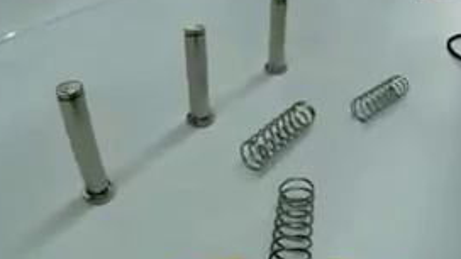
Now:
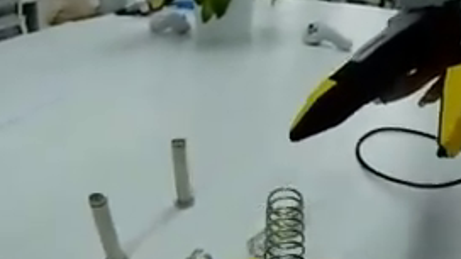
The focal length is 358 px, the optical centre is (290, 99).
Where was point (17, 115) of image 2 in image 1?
[84, 7]
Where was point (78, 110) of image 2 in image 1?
[152, 1]
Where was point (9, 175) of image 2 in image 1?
[75, 50]
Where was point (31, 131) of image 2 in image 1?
[100, 17]
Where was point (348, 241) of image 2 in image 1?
[449, 117]
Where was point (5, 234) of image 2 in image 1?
hidden
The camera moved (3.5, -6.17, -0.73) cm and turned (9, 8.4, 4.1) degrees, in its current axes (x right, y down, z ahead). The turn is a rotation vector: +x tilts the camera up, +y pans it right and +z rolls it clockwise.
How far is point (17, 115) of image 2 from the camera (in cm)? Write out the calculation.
Same point in image 1: (84, 7)
Lens distortion: too large to triangulate
Depth by eye ≈ 39.0 cm
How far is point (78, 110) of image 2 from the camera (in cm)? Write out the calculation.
Same point in image 1: (152, 1)
Lens distortion: too large to triangulate
Depth by eye ≈ 42.3 cm
